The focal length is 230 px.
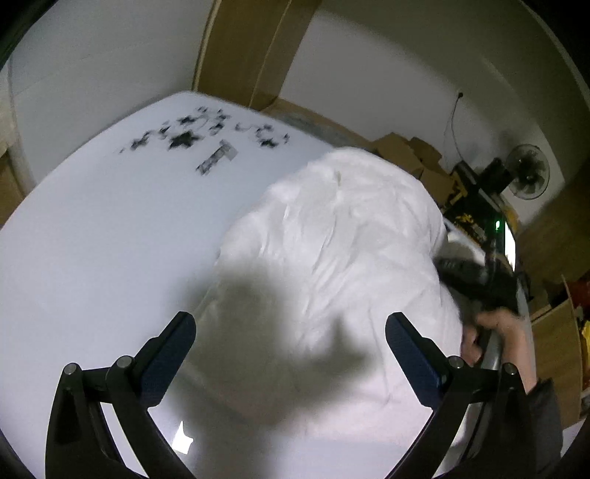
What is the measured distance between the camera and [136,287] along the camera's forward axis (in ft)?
0.583

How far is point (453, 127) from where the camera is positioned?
119.0cm

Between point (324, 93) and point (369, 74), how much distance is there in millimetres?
371

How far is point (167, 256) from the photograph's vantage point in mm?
208

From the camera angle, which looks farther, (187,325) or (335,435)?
(335,435)

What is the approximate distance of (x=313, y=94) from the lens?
1.405m

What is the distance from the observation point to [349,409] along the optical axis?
15.0cm

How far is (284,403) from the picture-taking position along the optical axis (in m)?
0.148

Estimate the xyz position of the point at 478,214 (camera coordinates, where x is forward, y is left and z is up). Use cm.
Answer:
(117.3, -129.4, 21.2)

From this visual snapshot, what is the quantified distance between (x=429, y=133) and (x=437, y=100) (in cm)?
28.3

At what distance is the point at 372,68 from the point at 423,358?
170.7 centimetres

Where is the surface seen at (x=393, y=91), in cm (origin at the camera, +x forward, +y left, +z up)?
(119.7, -70.4, 106.6)

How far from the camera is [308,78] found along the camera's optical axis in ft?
4.344

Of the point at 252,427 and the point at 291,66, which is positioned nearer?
the point at 252,427

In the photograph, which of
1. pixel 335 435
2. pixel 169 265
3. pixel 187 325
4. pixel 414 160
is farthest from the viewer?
pixel 414 160

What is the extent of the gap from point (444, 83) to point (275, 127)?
4.878 feet

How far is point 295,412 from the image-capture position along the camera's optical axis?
0.143 meters
